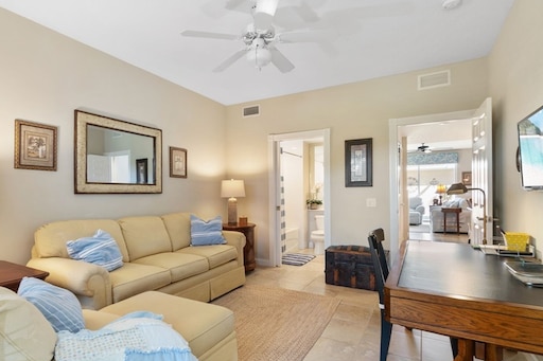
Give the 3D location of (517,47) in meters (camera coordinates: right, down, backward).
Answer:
(1.98, -1.08, -2.57)

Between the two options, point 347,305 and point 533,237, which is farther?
point 347,305

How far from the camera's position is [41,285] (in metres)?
1.25

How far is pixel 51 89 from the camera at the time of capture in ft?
8.49

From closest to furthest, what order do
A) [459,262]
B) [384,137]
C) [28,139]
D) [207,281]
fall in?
[459,262] → [28,139] → [207,281] → [384,137]

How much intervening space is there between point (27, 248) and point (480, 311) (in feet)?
10.6

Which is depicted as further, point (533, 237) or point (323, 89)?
point (323, 89)

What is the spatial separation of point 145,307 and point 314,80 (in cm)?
356

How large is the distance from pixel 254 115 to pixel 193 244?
246 cm

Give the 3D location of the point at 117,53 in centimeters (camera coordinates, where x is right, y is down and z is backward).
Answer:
(-174, -142, -311)

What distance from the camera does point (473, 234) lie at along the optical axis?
3.57m

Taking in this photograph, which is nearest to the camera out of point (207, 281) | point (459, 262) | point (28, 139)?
point (459, 262)

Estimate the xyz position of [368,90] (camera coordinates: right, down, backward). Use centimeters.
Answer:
(133, -125, -420)

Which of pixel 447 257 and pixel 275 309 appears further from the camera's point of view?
pixel 275 309

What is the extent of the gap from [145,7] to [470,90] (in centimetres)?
370

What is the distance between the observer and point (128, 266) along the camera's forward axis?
260 centimetres

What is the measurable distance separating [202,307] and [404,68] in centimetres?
371

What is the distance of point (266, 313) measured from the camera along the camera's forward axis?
285cm

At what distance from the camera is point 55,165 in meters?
2.60

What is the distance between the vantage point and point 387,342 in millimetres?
1916

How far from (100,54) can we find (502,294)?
3.85 metres

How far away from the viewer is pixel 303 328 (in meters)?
2.57

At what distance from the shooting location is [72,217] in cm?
272
